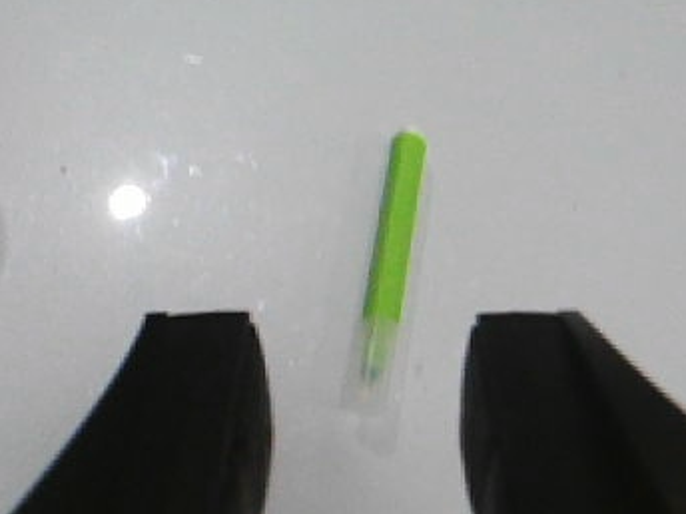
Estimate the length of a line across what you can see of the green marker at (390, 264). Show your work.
Actual size ≈ 11.3 cm
Edge pixels: (370, 387), (413, 132)
Apparent size = √((413 − 370)² + (387 − 132)²) = 259 px
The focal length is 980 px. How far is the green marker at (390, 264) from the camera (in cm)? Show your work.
Depth = focal length × actual size / apparent size = 980 × 11.3 / 259 = 42.8 cm
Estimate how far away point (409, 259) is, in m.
0.42
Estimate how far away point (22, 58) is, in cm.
47.9
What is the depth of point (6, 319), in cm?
40.2
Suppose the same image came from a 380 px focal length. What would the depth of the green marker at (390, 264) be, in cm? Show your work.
Depth = focal length × actual size / apparent size = 380 × 11.3 / 259 = 16.6 cm
